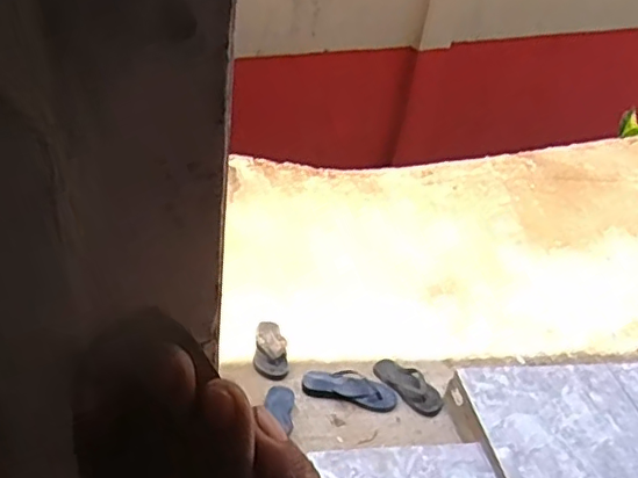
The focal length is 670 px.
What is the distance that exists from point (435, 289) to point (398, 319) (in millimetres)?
149

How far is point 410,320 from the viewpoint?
2131 millimetres

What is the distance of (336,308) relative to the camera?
213.0 centimetres

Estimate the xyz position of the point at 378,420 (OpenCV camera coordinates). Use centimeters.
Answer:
(14.1, 43.8, 161.8)

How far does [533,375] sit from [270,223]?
0.967 m

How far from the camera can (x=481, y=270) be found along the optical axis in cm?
218.2

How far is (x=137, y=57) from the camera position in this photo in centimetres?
16.0

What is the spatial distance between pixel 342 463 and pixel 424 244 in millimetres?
1027

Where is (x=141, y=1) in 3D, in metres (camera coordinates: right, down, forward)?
(-0.041, -0.054, 0.153)

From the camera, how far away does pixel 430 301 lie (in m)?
2.132

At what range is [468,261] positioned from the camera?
7.236 feet

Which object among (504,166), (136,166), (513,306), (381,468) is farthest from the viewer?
(504,166)

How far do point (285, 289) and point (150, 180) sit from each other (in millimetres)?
1940

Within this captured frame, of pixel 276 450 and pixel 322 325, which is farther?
pixel 322 325

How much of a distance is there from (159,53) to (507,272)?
2.115 m

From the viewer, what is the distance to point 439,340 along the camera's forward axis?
206.8 cm

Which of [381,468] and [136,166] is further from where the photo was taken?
[381,468]

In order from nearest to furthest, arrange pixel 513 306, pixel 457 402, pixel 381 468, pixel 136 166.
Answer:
pixel 136 166
pixel 381 468
pixel 457 402
pixel 513 306

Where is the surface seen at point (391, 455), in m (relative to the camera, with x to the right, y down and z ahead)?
(0.152, 0.462, 1.431)

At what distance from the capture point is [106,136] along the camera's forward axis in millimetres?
171

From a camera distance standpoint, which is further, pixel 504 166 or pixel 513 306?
pixel 504 166

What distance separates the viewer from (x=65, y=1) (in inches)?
5.95

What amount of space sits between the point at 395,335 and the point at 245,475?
1937 mm
